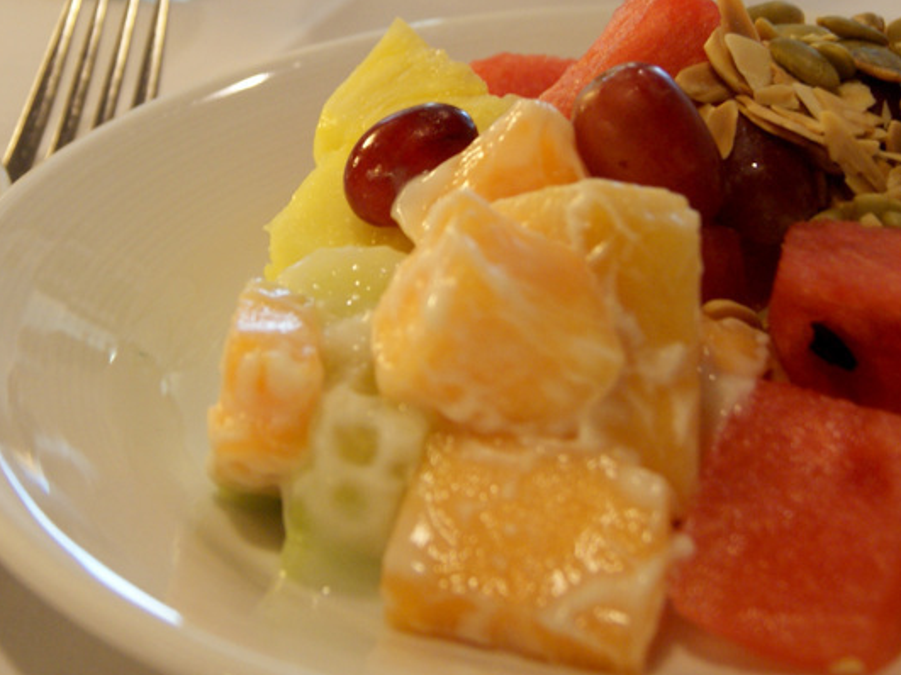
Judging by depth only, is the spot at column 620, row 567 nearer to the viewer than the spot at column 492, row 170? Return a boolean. true
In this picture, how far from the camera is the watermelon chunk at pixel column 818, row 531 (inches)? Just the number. 13.6
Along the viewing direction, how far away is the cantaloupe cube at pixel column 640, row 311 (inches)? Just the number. 14.0
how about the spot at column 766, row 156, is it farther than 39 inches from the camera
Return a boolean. false
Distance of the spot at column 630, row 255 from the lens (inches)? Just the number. 14.0
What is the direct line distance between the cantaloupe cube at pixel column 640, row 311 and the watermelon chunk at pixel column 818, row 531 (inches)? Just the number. 1.6
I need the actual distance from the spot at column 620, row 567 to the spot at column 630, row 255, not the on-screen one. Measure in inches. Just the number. 1.9
